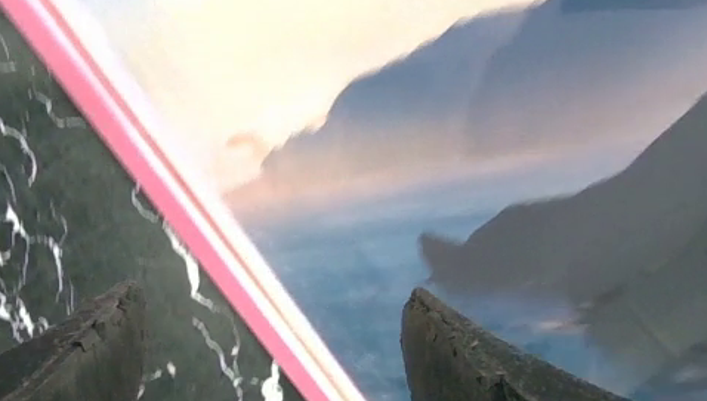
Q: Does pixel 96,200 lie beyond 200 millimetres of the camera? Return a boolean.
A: true
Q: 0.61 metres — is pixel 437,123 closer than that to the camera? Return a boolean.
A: true
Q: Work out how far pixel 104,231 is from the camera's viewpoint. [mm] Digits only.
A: 322
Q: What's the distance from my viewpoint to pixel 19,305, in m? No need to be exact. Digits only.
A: 0.31
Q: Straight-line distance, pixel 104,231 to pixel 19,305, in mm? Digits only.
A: 58
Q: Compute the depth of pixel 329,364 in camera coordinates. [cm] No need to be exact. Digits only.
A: 36
